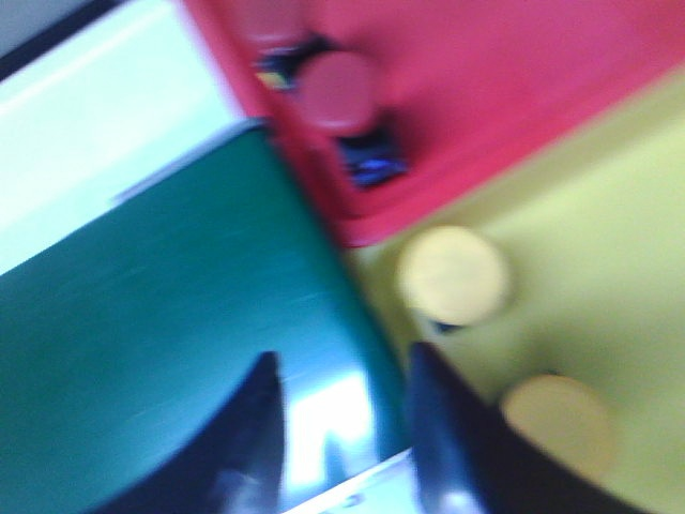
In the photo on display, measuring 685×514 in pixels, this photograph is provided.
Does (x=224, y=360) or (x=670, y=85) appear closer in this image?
(x=224, y=360)

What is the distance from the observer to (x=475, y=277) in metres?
0.20

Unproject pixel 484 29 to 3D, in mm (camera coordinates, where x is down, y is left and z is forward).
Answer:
(-121, -81, 298)

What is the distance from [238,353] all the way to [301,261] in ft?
0.15

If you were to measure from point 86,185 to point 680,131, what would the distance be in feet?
1.11

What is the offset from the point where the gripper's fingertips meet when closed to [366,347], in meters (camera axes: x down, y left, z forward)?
(0.009, -0.008, 0.093)

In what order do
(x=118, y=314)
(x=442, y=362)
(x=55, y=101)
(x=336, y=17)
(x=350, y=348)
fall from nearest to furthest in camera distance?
(x=442, y=362), (x=350, y=348), (x=118, y=314), (x=336, y=17), (x=55, y=101)

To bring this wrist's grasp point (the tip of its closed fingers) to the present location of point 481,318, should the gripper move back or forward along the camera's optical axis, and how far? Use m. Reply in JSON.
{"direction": "forward", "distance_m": 0.079}

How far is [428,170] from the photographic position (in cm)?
28.7

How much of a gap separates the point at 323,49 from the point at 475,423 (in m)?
0.21

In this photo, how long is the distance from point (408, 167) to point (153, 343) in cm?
15.7

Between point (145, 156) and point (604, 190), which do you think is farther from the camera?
point (145, 156)

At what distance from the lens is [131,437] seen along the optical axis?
218 millimetres

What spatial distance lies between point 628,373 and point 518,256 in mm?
73

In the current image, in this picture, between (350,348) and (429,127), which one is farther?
(429,127)

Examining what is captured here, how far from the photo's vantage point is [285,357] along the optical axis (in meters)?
0.21

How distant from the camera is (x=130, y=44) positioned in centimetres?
35.2

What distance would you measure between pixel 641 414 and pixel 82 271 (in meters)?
0.26

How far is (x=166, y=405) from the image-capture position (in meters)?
0.22

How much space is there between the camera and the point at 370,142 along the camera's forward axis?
253 millimetres

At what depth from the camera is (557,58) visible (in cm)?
28.5

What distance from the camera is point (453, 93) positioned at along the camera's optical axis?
0.29 m

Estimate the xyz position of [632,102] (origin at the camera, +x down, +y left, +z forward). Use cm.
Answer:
(-6.6, -13.5, 24.6)

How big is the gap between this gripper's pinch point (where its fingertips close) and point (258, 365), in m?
0.02

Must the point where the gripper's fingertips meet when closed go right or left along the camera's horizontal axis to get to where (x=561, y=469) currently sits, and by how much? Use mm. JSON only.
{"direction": "right", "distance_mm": 26}

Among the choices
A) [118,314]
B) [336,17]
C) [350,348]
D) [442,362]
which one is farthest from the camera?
[336,17]

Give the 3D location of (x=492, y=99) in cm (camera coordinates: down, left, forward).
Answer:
(-7.9, -8.3, 28.8)
